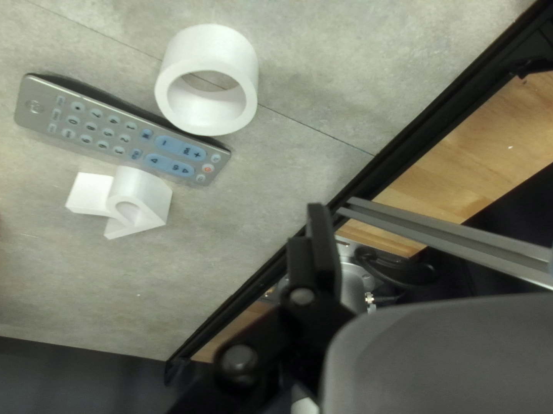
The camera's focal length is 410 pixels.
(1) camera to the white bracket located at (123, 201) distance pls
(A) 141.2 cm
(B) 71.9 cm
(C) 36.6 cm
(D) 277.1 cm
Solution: (C)
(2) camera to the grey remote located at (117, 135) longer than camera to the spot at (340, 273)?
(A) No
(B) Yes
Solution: (B)
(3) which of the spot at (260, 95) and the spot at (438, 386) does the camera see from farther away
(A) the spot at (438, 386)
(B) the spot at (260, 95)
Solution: (B)
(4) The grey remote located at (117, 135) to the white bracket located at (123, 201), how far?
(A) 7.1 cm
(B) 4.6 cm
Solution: (A)
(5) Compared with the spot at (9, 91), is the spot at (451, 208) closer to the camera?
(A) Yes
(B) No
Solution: (B)
